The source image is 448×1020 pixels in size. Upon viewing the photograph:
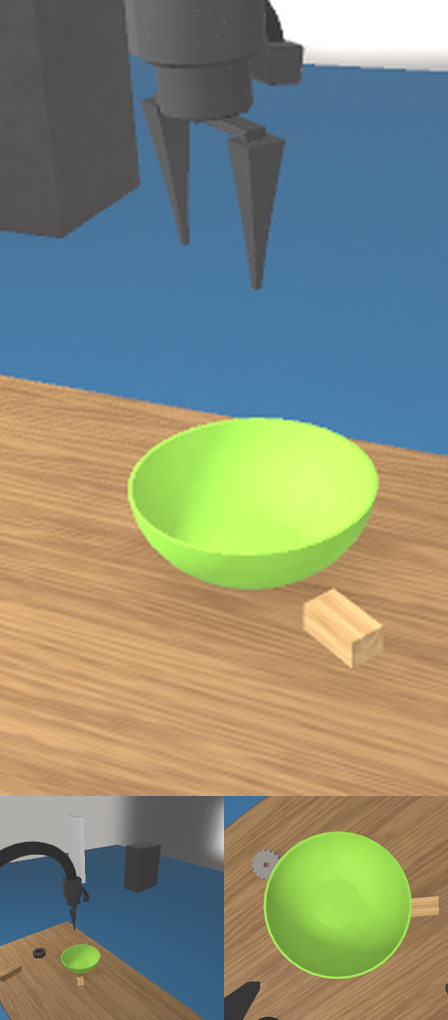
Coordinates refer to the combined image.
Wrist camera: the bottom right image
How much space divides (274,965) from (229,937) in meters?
0.079

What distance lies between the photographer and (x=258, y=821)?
1.062 feet

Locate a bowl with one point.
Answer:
(337, 905)

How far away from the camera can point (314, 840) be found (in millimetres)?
273

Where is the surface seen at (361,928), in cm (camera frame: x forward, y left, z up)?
(33.4, -3.7, -3.0)

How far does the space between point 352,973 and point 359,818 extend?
0.211 metres

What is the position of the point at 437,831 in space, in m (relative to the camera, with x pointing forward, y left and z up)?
(0.330, -0.143, 0.109)

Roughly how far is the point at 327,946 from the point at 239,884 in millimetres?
156

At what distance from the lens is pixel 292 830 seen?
0.326 m

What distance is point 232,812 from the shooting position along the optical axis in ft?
3.420

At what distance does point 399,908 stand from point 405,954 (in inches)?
3.50

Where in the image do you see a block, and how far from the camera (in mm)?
(425, 905), 319 mm

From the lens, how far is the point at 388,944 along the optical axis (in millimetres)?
298

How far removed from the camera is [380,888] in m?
0.318

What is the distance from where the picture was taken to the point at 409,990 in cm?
35.5

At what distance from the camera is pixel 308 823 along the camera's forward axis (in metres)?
0.325

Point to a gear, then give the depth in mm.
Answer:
[262, 862], 319 mm
